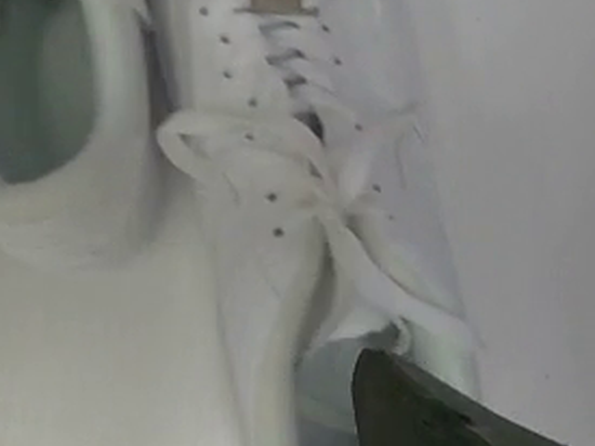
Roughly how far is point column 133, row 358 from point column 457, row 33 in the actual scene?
About 19.2 centimeters, straight-line.
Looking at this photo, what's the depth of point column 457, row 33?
Maybe 37.4 centimeters.
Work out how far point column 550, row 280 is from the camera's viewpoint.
Estimated at 36.8 centimeters.
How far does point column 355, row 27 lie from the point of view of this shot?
It's 30.1 centimeters away.
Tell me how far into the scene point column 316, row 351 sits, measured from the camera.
Approximately 26.1 centimeters.
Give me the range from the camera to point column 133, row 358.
34.9 centimeters or so.
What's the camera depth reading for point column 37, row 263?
Depth: 33.5 centimeters.
